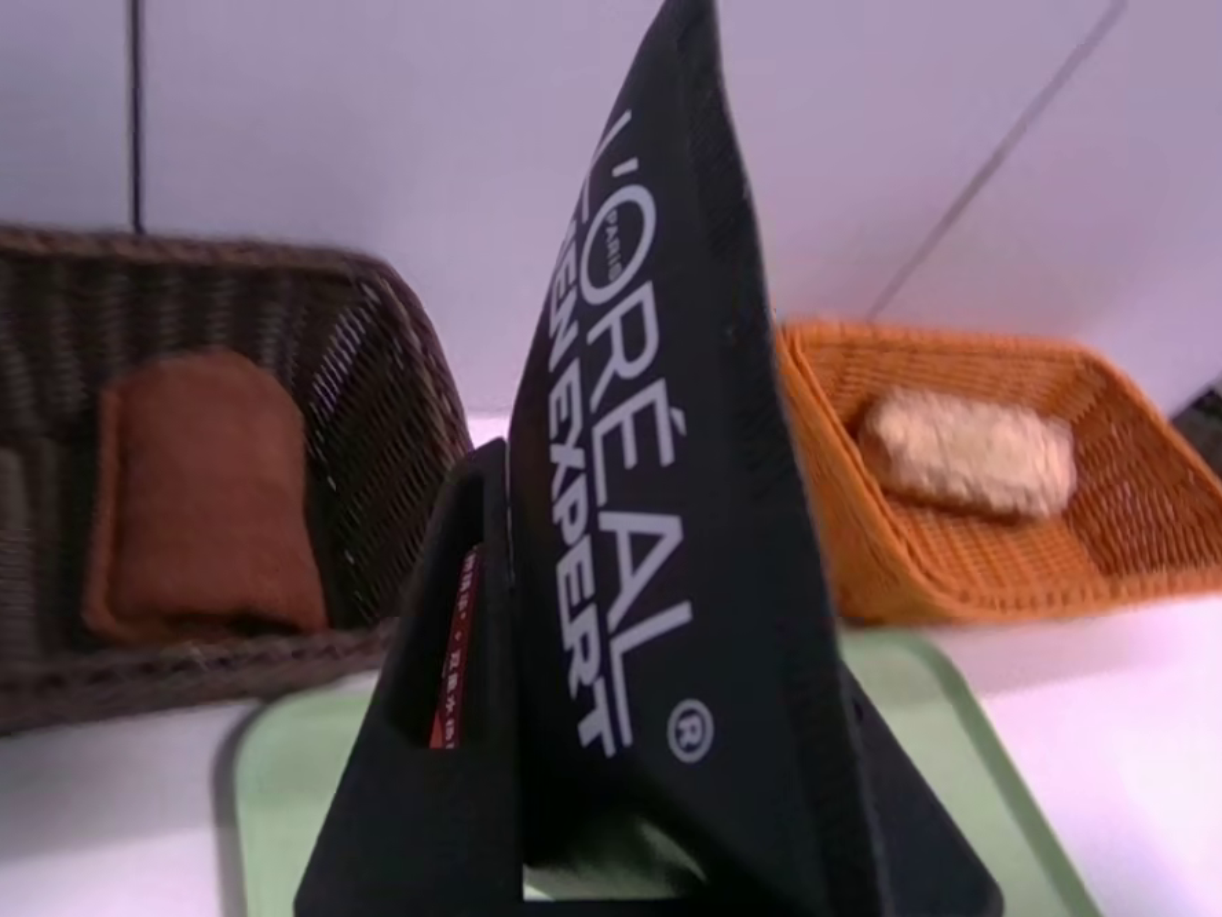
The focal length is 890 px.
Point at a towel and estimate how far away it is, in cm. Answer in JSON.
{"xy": [202, 562], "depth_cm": 31.6}
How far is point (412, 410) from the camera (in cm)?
36.9
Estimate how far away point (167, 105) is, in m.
0.322
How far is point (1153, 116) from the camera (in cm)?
45.9
